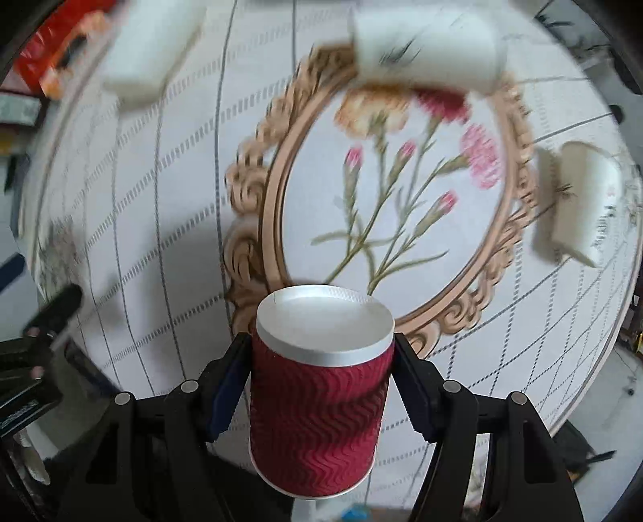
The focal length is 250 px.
How much distance separates the camera from the point at (173, 135) (mm)? Tell me briefly.
Maybe 165 mm.

Which is farther out, the point at (149, 109) or the point at (257, 478)? Tell me briefly.
The point at (257, 478).

Taking depth into account, what's the distance between the point at (149, 109) and the point at (358, 156) (mm)? Tell me briefly.
Around 208 mm.

Which one is more in the foreground, the point at (238, 411) or the point at (317, 381)? Tell me briefly.
the point at (317, 381)

Which is closer to where the photo was taken from, the point at (358, 156) or the point at (177, 311)? Answer in a sentence.
It looks like the point at (358, 156) is nearer.

The point at (238, 411) is how far from the point at (317, 381) (mm)? Answer in a sentence.
That's roughly 185 mm.

